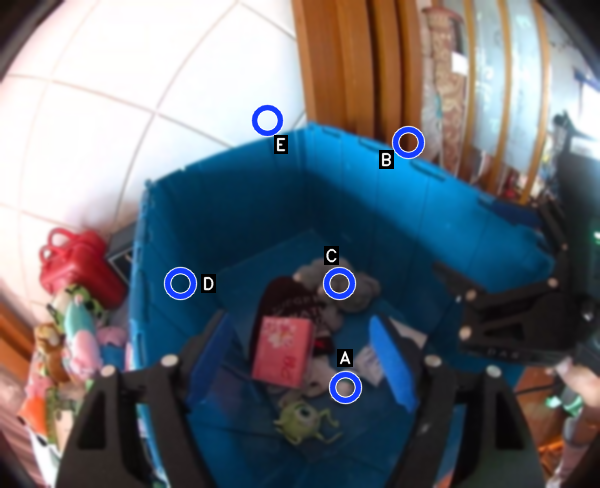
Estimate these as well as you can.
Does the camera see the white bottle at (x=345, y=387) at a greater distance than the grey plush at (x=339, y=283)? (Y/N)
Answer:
N.
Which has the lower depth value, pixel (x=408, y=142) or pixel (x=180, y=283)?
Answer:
Pixel (x=180, y=283).
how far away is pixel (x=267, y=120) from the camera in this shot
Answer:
Around 25.4in.
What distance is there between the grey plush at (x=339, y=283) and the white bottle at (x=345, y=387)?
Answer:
Around 8.4in.
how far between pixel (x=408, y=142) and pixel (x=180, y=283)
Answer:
Around 37.1in.
